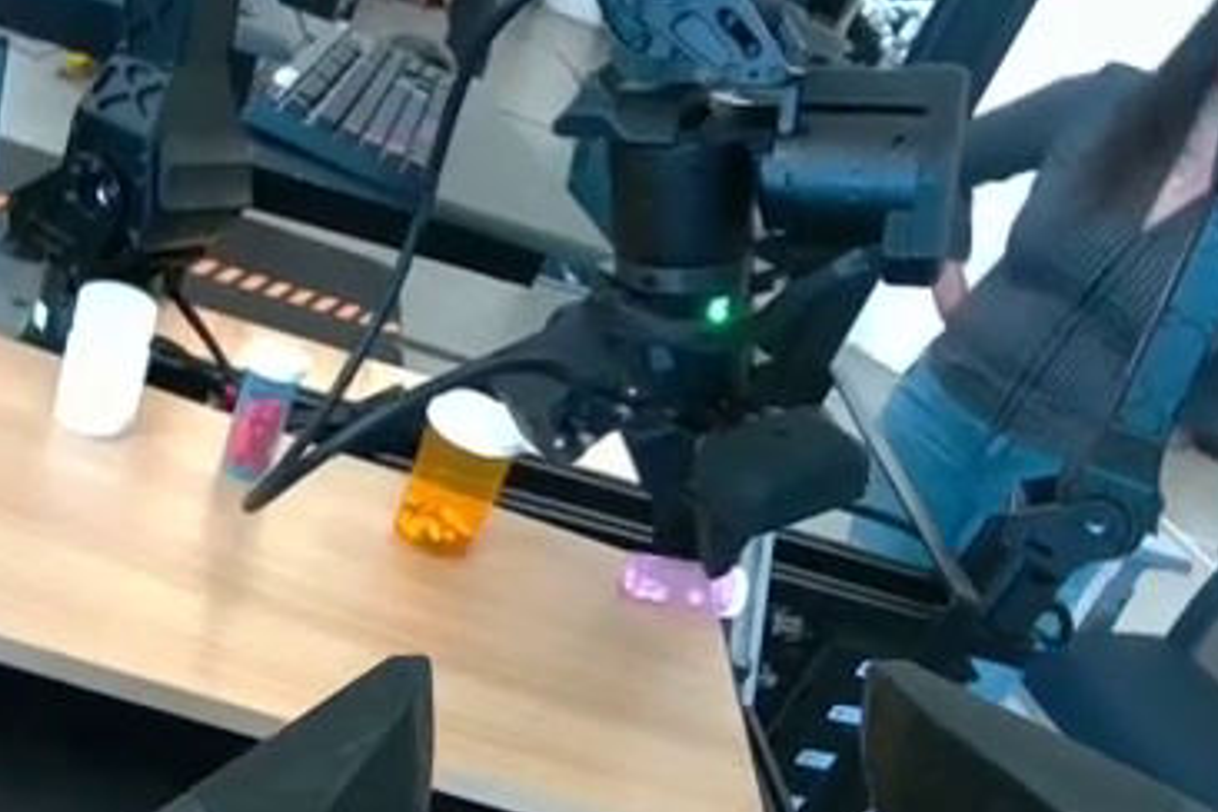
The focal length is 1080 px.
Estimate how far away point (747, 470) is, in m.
0.417
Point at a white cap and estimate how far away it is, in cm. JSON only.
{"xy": [467, 417], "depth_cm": 48.4}
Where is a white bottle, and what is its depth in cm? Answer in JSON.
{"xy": [114, 307], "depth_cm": 44.7}
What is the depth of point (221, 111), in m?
0.498
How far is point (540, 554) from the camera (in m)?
0.525
